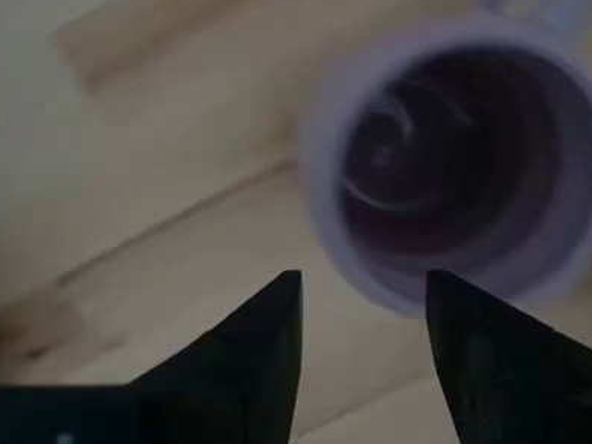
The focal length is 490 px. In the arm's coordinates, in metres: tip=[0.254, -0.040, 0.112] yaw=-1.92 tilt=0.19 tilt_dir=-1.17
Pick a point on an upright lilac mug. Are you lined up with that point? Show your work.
Upright lilac mug: pixel (466, 160)
Where the gripper would land: (309, 191)
Offset right in the image ≈ 0.058 m
Offset up in the image ≈ 0.020 m
Image right, in the arm's axes = (cos(yaw), sin(yaw)) = (cos(-1.92), sin(-1.92)) = (-0.342, -0.940)
Image up, in the arm's axes = (-sin(yaw), cos(yaw)) = (0.940, -0.342)
Move = offset right × image right + offset up × image up = 0.058 × (-0.342, -0.940) + 0.020 × (0.940, -0.342) = (-0.001, -0.061) m
Goal = tip + move = (0.254, -0.040) + (-0.001, -0.061) = (0.253, -0.101) m
Distance to move = √((-0.001)² + (-0.061)²) = 0.061 m
Lined up (within 0.02 m)? 0.061 ≥ 0.02, so no
